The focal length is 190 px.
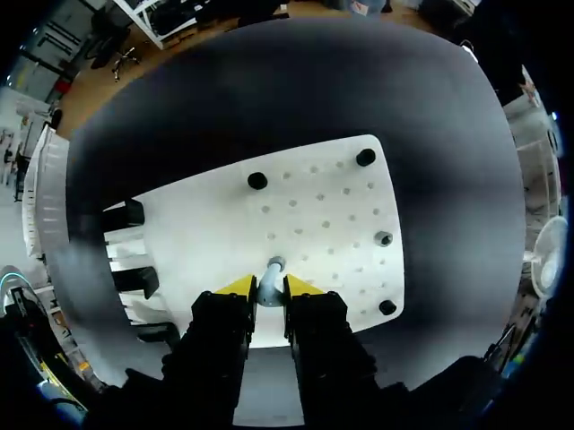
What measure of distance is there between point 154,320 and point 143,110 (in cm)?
23.8

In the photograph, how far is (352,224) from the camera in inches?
5.11

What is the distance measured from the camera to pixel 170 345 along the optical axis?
11.2 cm

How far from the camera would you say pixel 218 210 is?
0.140 meters

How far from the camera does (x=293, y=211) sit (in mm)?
134

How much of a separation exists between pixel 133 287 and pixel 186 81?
215 millimetres

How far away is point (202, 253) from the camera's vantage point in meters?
0.141

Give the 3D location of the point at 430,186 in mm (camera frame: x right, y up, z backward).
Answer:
(138, 20, -128)

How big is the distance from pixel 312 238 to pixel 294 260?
20 mm

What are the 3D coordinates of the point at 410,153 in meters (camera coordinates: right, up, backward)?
(0.116, 0.048, -0.130)

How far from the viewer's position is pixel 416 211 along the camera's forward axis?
12.9cm

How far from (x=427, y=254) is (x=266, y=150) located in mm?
167

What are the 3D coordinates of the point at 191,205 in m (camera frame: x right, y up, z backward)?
(-0.068, 0.003, -0.142)

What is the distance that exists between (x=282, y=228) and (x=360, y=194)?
2.46 inches

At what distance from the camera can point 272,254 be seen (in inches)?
5.32

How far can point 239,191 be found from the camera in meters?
0.138

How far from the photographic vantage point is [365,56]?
135mm

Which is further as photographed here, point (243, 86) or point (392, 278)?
point (243, 86)

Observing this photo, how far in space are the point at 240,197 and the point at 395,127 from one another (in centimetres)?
14.6
